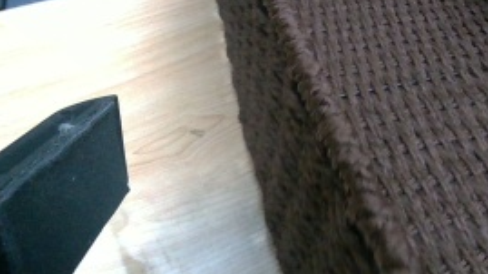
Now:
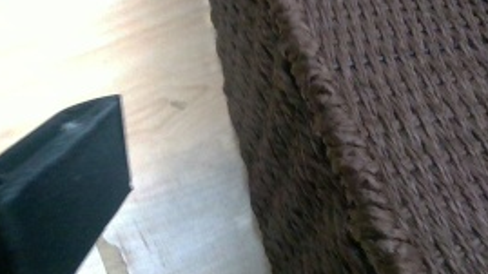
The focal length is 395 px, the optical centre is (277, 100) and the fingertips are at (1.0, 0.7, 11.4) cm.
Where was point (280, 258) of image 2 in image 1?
[293, 267]
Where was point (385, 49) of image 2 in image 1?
[389, 79]
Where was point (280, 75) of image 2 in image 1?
[288, 94]
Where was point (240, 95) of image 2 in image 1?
[254, 120]
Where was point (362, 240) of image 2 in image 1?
[357, 221]
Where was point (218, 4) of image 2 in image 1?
[233, 40]
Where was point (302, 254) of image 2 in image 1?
[312, 258]
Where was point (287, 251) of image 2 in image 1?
[299, 257]
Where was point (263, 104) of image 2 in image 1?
[275, 124]
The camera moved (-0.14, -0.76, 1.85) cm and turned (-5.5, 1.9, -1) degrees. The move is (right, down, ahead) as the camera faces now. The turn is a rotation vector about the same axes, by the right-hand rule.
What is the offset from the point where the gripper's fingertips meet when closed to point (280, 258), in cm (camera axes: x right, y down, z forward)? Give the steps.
Match in image 1: (293, 267)
Lens distortion: small
Without the rotation = (293, 267) rotated by (5.5, -1.9, 1) degrees = (277, 224)
Disparity in y = 224 - 258 = -34 px
Pixels from centre = 224 - 100 = 124 px
Depth = (focal length · move down - pixels from centre · move ahead) / disparity = (395 · (-0.76) - 124 · 1.85) / (-34) = (-300.2 - 229.4) / (-34) = -529.6 / (-34) = 15.6 cm
Right of the camera = (x - centre x) · depth / focal length = (280 - 277) · 15.6 / 395 = 0.1 cm
Down from the camera = (y - centre y) · depth / focal length = (258 - 100) · 15.6 / 395 = 6.2 cm
Offset = (right, down, depth) - fingertips = (0.1, 6.2, 15.6) - (1.0, 0.7, 11.4) = (-0.9, 5.5, 4.2) cm
Would the fingertips close on that exact spot? no
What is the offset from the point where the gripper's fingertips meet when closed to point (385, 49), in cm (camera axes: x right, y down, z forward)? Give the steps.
Match in image 1: (389, 79)
Lens distortion: small
Without the rotation = (389, 79) rotated by (5.5, -1.9, 1) degrees = (377, 43)
Disparity in x = 377 - 385 = -8 px, too small to triangulate
Depth by eye ≈ 27.1 cm
Right of the camera = (x - centre x) · depth / focal length = (385 - 277) · 27.1 / 395 = 7.4 cm
Down from the camera = (y - centre y) · depth / focal length = (49 - 100) · 27.1 / 395 = -3.5 cm
Offset = (right, down, depth) - fingertips = (7.4, -3.5, 27.1) - (1.0, 0.7, 11.4) = (6.4, -4.2, 15.7) cm
Would the fingertips close on that exact spot? no
